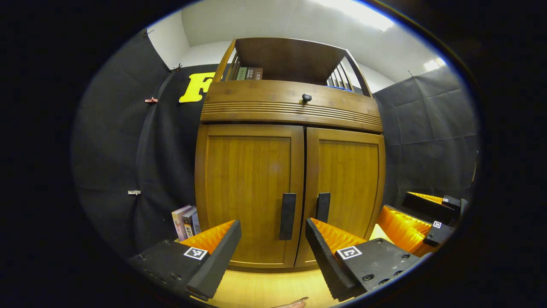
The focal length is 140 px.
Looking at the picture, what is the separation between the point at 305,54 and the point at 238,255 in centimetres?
105.3

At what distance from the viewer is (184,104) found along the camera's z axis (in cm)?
75.9

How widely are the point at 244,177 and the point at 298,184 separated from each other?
13.3 centimetres

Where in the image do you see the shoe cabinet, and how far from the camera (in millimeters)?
(290,171), 326 millimeters

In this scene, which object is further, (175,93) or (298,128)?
(175,93)

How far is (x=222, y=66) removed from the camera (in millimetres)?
394

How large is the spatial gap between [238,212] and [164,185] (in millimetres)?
748

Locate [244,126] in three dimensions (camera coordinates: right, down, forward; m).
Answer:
(-0.071, -0.082, 0.330)

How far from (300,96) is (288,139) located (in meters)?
0.145

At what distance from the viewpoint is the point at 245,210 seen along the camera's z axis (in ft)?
1.045

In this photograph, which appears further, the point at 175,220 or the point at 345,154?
the point at 175,220

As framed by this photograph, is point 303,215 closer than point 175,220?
Yes

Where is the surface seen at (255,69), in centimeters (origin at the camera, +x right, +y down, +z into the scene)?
(-9.1, -51.8, 59.7)

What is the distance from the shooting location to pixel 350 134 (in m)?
0.334

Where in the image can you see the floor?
(251, 286)

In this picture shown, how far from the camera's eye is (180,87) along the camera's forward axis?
75.7 cm

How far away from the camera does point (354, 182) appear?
0.330 metres

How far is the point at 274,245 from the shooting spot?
0.311m

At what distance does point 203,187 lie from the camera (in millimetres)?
313
